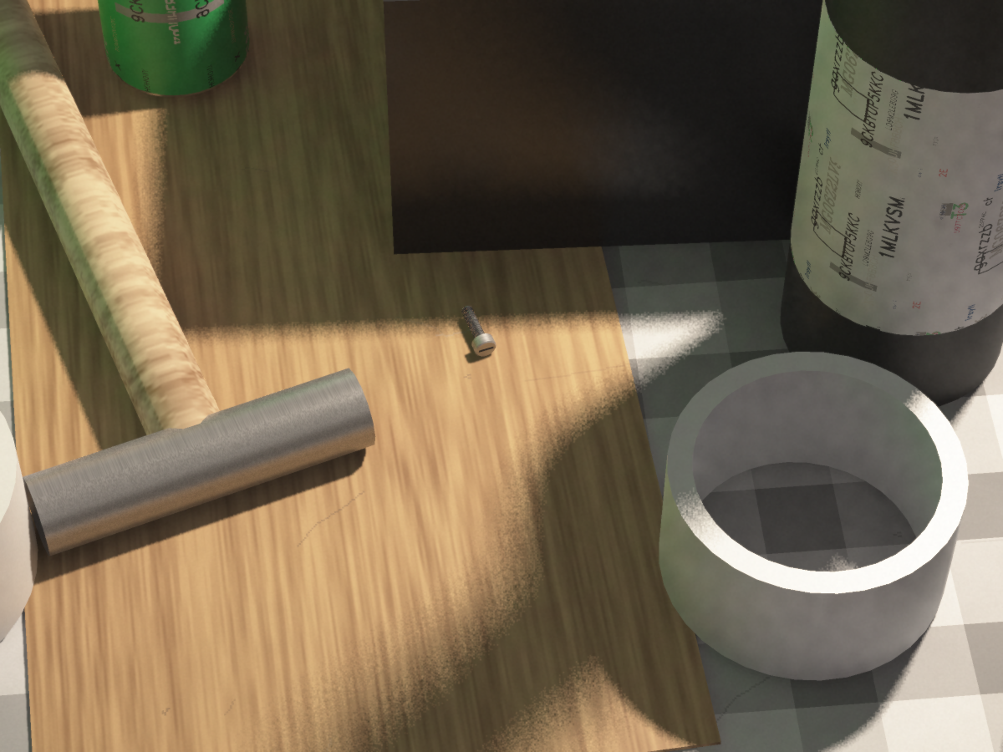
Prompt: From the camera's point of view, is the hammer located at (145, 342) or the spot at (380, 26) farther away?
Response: The spot at (380, 26)

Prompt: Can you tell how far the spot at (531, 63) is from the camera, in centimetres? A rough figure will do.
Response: 84 cm

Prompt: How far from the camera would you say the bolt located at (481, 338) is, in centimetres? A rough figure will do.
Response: 88 cm

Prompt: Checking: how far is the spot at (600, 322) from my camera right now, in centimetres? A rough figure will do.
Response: 89 cm

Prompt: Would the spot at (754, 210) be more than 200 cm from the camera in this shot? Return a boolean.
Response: False

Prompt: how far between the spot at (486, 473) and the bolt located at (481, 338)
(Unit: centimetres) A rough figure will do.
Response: 5 cm

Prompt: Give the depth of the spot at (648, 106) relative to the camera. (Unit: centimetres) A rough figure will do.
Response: 86 cm

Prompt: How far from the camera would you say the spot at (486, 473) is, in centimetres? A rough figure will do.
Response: 85 cm

